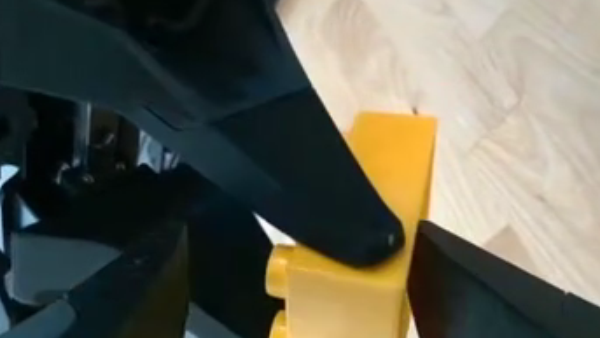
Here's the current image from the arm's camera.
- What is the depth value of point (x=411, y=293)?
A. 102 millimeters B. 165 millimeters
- A.
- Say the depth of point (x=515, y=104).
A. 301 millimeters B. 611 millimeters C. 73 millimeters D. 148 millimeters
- A.
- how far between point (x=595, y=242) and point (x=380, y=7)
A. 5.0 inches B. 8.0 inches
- B.
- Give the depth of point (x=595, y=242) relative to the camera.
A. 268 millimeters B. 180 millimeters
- A.
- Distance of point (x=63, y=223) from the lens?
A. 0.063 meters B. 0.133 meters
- B.
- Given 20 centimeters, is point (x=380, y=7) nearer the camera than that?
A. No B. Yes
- A.
